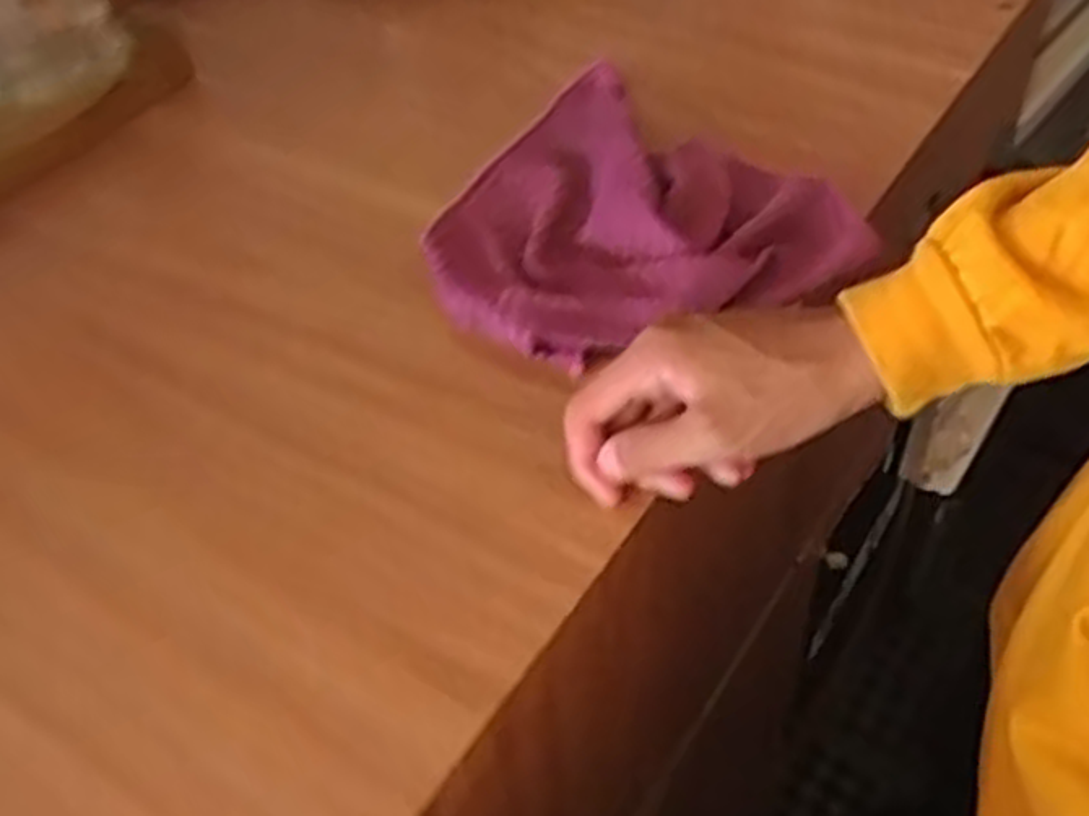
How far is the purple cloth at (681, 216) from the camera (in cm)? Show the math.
Endpoints: (423, 242), (877, 253)
Actual size ≈ 25.0 cm
Size in pixels = √((877 - 423)² + (253 - 242)²) = 454 px
Focal length ≈ 1090 px
Depth = focal length · actual size / size in pixels = 1090 · 25.0 / 454 = 60.0 cm
